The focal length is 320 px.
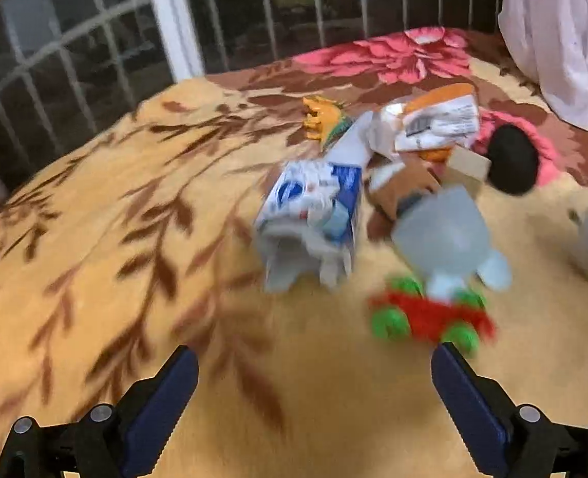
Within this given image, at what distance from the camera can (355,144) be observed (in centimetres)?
26.9

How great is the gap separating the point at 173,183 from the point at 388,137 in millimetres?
211

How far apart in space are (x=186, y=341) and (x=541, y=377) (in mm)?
212

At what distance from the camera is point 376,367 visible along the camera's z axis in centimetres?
15.0

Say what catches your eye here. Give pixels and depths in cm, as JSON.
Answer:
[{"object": "yellow floral blanket", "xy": [109, 250], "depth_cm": 24.9}, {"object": "orange-and-white wrapper", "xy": [438, 122], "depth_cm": 23.9}, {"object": "torn blue-and-white carton", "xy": [309, 219], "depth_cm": 18.3}, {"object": "pale grey plastic cup", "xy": [448, 235], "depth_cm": 17.3}]

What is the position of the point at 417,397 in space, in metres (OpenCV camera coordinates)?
(0.059, 0.076, 0.131)

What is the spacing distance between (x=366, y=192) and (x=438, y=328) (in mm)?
144

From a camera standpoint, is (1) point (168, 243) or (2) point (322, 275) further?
(1) point (168, 243)

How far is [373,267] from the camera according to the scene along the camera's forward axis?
21.2 centimetres

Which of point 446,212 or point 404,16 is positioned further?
point 404,16

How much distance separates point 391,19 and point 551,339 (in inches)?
29.66

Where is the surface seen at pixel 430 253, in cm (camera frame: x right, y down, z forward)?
(8.2, 0.8, 17.7)

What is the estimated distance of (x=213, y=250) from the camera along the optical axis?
0.24 meters

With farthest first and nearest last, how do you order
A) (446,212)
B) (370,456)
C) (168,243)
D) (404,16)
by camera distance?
1. (404,16)
2. (168,243)
3. (446,212)
4. (370,456)

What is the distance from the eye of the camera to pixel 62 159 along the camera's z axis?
452 millimetres

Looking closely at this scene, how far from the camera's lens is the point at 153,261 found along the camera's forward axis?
0.23 meters

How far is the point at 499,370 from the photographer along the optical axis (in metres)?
0.13

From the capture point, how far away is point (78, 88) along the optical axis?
20.22 inches
